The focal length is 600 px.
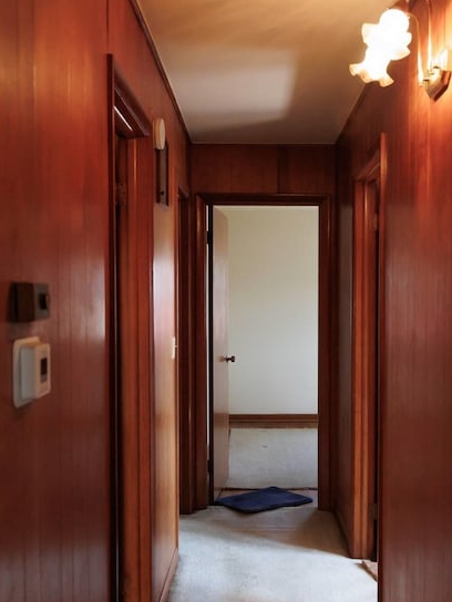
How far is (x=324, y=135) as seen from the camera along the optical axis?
12.2 feet

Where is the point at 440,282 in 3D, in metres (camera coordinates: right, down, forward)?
(0.59, -0.05, 1.65)

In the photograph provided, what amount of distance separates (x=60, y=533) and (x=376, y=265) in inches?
89.9

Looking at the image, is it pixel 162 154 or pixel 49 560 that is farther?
pixel 162 154

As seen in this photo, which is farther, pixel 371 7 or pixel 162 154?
pixel 162 154

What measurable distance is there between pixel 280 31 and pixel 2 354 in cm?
179

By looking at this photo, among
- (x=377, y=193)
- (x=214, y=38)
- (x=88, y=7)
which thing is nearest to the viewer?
(x=88, y=7)

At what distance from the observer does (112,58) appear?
5.62 feet

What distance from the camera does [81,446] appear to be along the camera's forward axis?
1412 mm

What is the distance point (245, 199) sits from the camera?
3963 mm

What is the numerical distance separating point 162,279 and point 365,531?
1.72 metres

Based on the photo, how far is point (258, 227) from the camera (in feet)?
21.1

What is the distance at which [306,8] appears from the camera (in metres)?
2.09

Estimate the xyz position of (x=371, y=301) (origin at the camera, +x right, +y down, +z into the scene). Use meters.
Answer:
(0.76, 0.00, 3.10)

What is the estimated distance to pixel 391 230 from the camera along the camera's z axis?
7.35 feet

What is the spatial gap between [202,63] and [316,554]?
8.27 feet

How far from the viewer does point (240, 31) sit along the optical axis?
89.8 inches

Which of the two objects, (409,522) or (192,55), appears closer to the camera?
(409,522)

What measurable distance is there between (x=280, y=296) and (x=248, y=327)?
48cm

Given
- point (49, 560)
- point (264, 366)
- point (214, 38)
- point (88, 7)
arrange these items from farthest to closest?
point (264, 366), point (214, 38), point (88, 7), point (49, 560)

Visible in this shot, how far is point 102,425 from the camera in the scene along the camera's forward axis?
1601 millimetres

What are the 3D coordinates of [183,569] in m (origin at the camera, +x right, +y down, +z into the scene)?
(-0.22, 1.37, 3.05)

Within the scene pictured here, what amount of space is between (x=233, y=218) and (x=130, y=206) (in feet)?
13.7
